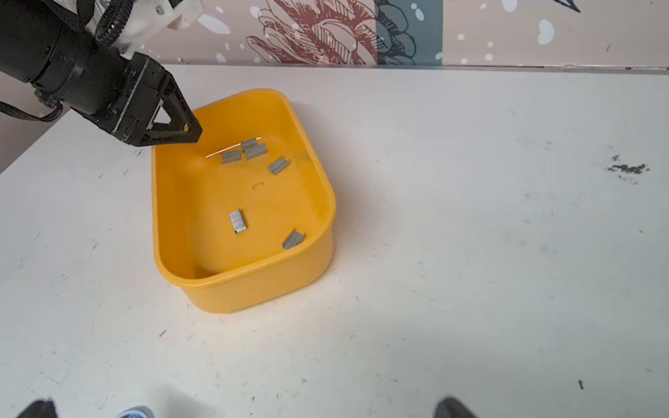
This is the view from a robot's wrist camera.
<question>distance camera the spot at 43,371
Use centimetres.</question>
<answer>The range from the camera to the spot at 43,371 is 37.1cm.</answer>
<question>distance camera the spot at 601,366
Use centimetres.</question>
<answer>The range from the camera to the spot at 601,366 is 33.7cm.</answer>
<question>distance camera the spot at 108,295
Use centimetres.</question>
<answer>The range from the camera to the spot at 108,295 is 41.7cm.</answer>
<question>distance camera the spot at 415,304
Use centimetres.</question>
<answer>The range from the camera to the spot at 415,304 is 37.9cm.</answer>
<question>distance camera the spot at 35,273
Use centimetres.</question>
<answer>The range from the camera to the spot at 35,273 is 45.0cm.</answer>
